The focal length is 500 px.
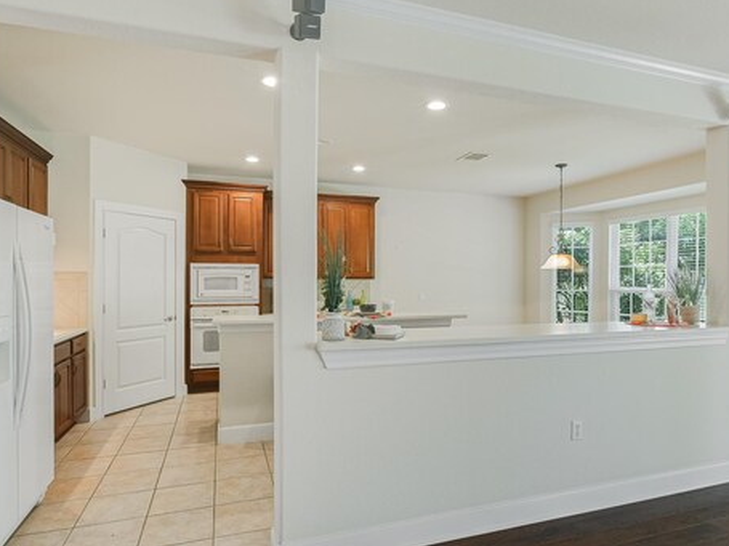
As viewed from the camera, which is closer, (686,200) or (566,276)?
(686,200)

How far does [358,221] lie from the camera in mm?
6765

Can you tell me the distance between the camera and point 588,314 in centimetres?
728

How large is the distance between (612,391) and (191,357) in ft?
15.0

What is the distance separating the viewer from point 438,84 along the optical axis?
264cm

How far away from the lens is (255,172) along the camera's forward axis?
6.31 meters

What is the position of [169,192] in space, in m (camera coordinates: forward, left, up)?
(5.70, 2.17, 0.89)

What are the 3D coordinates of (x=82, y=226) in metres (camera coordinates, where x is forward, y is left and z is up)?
(4.92, 2.68, 0.44)

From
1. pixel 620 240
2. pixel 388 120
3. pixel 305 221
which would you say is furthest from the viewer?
pixel 620 240

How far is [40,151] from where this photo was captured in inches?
172

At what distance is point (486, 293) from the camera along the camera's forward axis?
25.8 feet

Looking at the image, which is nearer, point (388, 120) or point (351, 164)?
point (388, 120)

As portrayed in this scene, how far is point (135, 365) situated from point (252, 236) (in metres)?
1.91

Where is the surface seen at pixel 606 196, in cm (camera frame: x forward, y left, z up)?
(630, -315, 100)

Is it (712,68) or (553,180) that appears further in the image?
(553,180)

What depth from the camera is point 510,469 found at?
8.76ft

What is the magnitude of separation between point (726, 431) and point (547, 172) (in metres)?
3.69

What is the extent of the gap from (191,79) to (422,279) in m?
4.77

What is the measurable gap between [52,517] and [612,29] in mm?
4100

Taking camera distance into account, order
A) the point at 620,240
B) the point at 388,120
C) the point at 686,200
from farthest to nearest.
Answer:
the point at 620,240, the point at 686,200, the point at 388,120

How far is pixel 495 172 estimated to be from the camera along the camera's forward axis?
20.1 feet

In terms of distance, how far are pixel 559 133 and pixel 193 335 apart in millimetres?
4489

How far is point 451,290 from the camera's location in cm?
766
